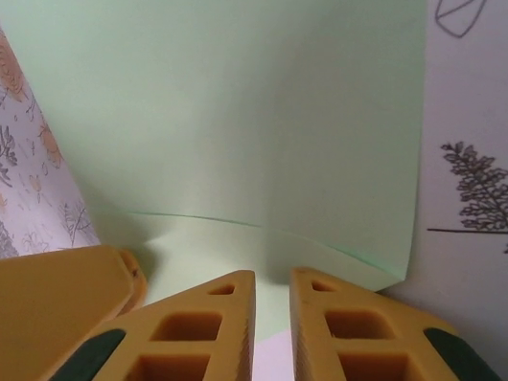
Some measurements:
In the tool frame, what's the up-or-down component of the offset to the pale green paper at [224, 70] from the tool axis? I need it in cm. Should be 5.2 centimeters up.
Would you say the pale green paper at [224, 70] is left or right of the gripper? Looks like left.
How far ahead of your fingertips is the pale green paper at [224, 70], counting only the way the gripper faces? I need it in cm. Estimated 1.1 centimeters.
